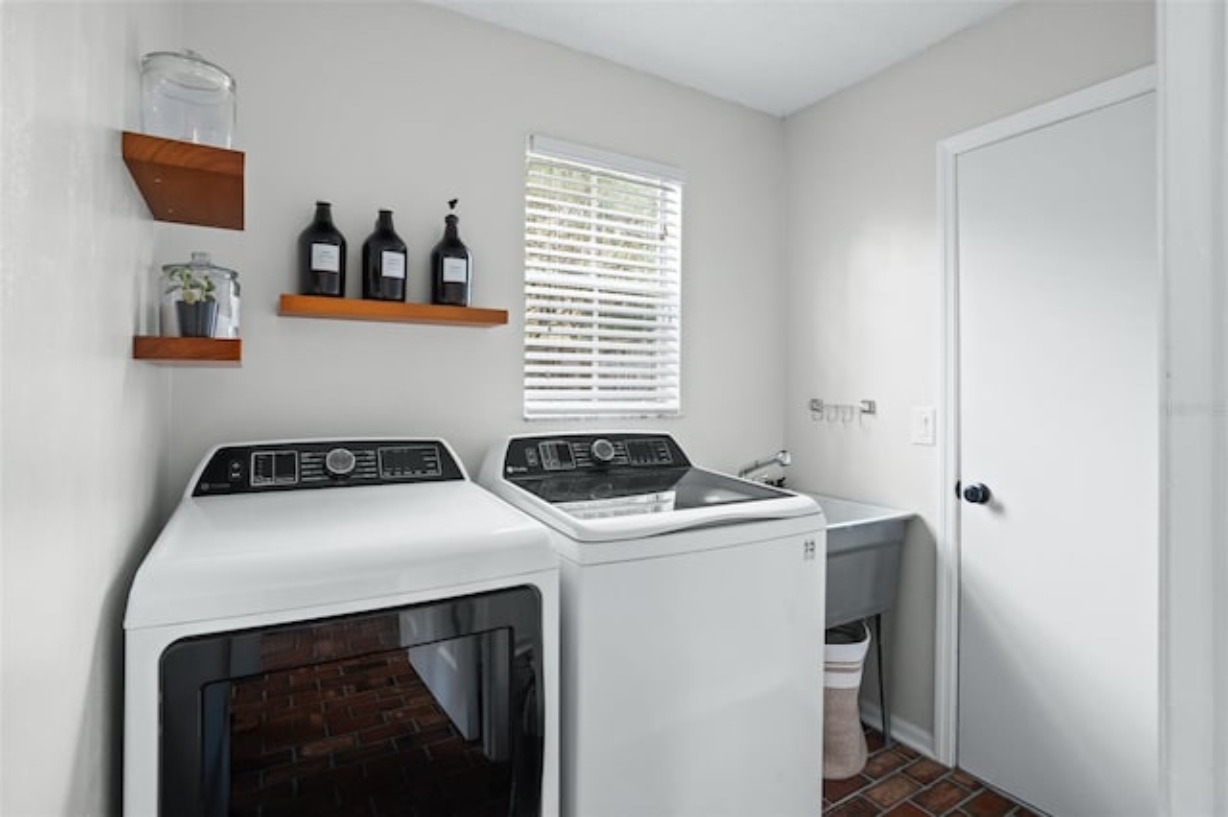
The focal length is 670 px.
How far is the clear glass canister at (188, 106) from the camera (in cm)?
122.9
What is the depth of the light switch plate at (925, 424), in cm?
230.9
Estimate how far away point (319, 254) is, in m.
1.86
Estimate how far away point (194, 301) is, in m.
1.36
